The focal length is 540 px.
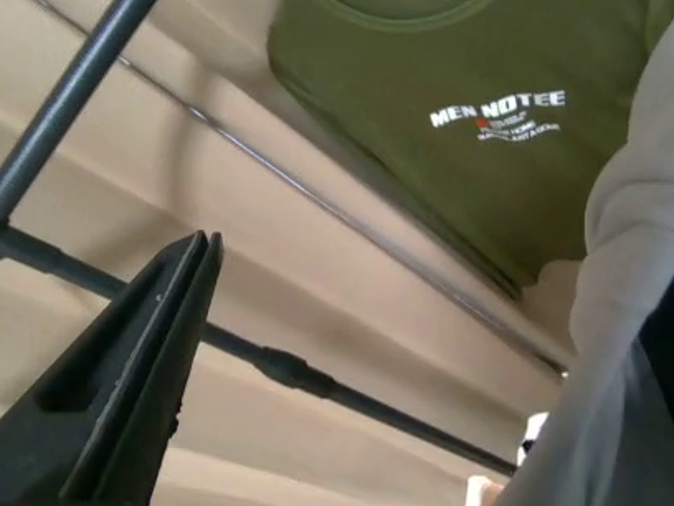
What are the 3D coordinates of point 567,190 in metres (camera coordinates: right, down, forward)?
(0.321, -0.086, 0.726)

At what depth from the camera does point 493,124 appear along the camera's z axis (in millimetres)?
660

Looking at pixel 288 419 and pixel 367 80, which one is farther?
pixel 288 419

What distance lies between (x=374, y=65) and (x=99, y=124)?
1.016 ft

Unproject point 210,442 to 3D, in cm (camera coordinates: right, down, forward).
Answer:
(-19.6, 29.7, 84.7)

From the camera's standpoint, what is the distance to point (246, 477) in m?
0.914

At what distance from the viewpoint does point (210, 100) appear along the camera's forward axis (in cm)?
61.8

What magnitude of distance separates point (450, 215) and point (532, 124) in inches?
9.60

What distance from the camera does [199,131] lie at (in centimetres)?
62.8

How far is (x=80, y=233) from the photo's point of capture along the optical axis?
2.026 feet

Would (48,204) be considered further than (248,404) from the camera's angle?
No

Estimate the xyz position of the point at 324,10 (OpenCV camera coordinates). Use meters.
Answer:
(-0.012, -0.265, 0.596)

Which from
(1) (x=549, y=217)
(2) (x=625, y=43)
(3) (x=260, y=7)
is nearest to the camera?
(2) (x=625, y=43)

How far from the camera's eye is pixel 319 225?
0.759 metres

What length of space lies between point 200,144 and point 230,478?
1.865 feet

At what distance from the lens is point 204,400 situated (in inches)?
31.87

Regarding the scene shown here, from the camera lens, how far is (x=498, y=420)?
115.0cm

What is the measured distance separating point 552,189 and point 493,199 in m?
0.093

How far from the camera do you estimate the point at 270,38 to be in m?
0.648

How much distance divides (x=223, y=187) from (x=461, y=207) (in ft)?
1.212

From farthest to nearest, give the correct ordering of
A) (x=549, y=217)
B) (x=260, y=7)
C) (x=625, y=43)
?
(x=549, y=217) > (x=260, y=7) > (x=625, y=43)

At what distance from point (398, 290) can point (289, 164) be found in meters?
0.297
